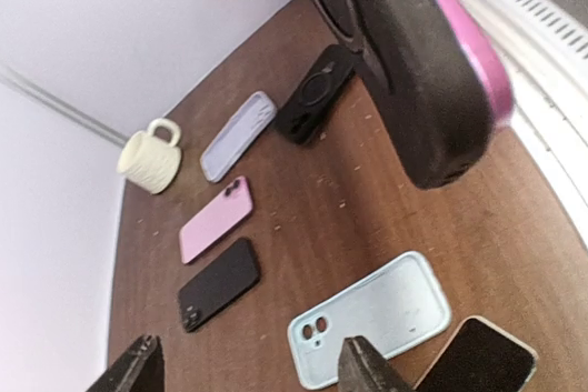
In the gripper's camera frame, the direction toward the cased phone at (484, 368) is down.
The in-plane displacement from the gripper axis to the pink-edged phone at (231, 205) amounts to 2.7 cm to the left and 17.9 cm down.
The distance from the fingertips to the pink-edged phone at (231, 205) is 42.1 cm.
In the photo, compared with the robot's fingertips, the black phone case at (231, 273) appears higher.
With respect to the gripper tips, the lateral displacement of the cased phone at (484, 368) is 16.8 cm to the right.
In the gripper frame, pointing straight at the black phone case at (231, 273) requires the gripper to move down.
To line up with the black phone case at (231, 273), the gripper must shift left.
